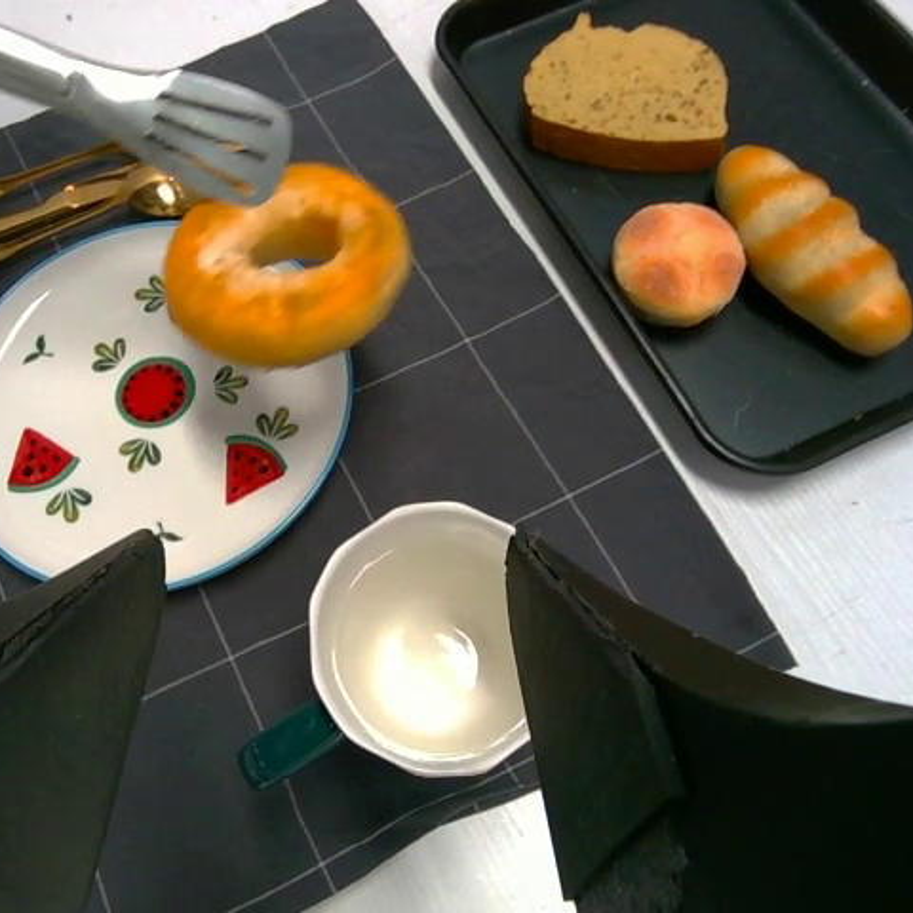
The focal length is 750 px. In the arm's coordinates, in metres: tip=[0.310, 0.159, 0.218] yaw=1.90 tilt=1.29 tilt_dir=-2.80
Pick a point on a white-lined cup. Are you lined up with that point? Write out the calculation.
White-lined cup: pixel (423, 638)
Spot straight below the gripper: (360, 646)
Error right in the image ≈ 0.024 m
Error up in the image ≈ 0.016 m
Image right, in the arm's axes = (cos(yaw), sin(yaw)) = (cos(1.90), sin(1.90)) = (-0.323, 0.946)
Image up, in the arm's axes = (-sin(yaw), cos(yaw)) = (-0.946, -0.323)
Move = error right × image right + error up × image up = 0.024 × (-0.323, 0.946) + 0.016 × (-0.946, -0.323) = (-0.023, 0.018) m
Goal = tip + move = (0.310, 0.159) + (-0.023, 0.018) = (0.287, 0.177) m
Length of the move = √((-0.023)² + 0.018²) = 0.029 m
Lined up (within 0.02 m)? 0.029 ≥ 0.02, so no
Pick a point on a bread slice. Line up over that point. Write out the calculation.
Bread slice: pixel (626, 92)
Spot straight below the gripper: (360, 646)
Error right in the image ≈ 0.145 m
Error up in the image ≈ 0.316 m
Image right, in the arm's axes = (cos(yaw), sin(yaw)) = (cos(1.90), sin(1.90)) = (-0.323, 0.946)
Image up, in the arm's axes = (-sin(yaw), cos(yaw)) = (-0.946, -0.323)
Move = error right × image right + error up × image up = 0.145 × (-0.323, 0.946) + 0.316 × (-0.946, -0.323) = (-0.346, 0.035) m
Goal = tip + move = (0.310, 0.159) + (-0.346, 0.035) = (-0.036, 0.194) m
Length of the move = √((-0.346)² + 0.035²) = 0.348 m
Lined up already (within 0.02 m)? 0.348 ≥ 0.02, so no
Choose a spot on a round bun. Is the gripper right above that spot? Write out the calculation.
Round bun: pixel (678, 261)
Spot straight below the gripper: (360, 646)
Error right in the image ≈ 0.151 m
Error up in the image ≈ 0.191 m
Image right, in the arm's axes = (cos(yaw), sin(yaw)) = (cos(1.90), sin(1.90)) = (-0.323, 0.946)
Image up, in the arm's axes = (-sin(yaw), cos(yaw)) = (-0.946, -0.323)
Move = error right × image right + error up × image up = 0.151 × (-0.323, 0.946) + 0.191 × (-0.946, -0.323) = (-0.229, 0.081) m
Goal = tip + move = (0.310, 0.159) + (-0.229, 0.081) = (0.081, 0.240) m
Length of the move = √((-0.229)² + 0.081²) = 0.243 m
Lined up (within 0.02 m)? 0.243 ≥ 0.02, so no
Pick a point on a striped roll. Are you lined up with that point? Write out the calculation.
Striped roll: pixel (815, 248)
Spot straight below the gripper: (360, 646)
Error right in the image ≈ 0.214 m
Error up in the image ≈ 0.193 m
Image right, in the arm's axes = (cos(yaw), sin(yaw)) = (cos(1.90), sin(1.90)) = (-0.323, 0.946)
Image up, in the arm's axes = (-sin(yaw), cos(yaw)) = (-0.946, -0.323)
Move = error right × image right + error up × image up = 0.214 × (-0.323, 0.946) + 0.193 × (-0.946, -0.323) = (-0.252, 0.140) m
Goal = tip + move = (0.310, 0.159) + (-0.252, 0.140) = (0.058, 0.299) m
Length of the move = √((-0.252)² + 0.140²) = 0.288 m
Lined up (within 0.02 m)? 0.288 ≥ 0.02, so no
